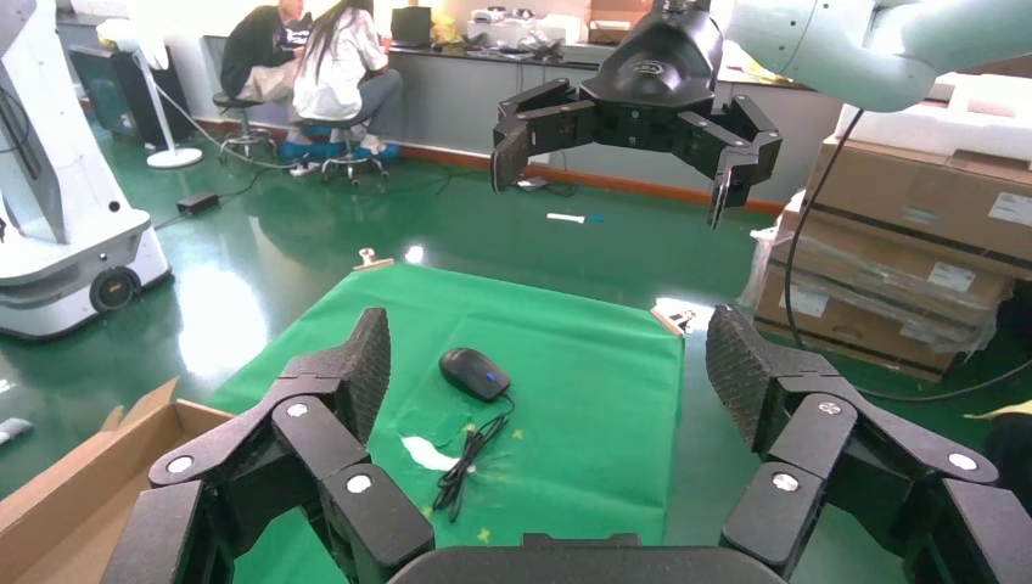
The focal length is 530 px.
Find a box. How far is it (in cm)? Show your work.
Pixel: (940, 203)
Opposite edges: (920, 249), (942, 156)
Span in the image = √((942 − 920)² + (249 − 156)²) = 96 px
Real span ≈ 23.5 cm
Depth = focal length × real span ÷ span in the image = 530 × 23.5 ÷ 96 = 129.7 cm
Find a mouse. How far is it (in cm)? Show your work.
Pixel: (478, 377)
Opposite edges: (444, 354), (502, 392)
Span in the image = √((502 − 444)² + (392 − 354)²) = 69 px
Real span ≈ 9.4 cm
Depth = focal length × real span ÷ span in the image = 530 × 9.4 ÷ 69 = 72.2 cm
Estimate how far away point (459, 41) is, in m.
2.731
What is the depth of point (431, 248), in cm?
243.9
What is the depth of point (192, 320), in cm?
207.7
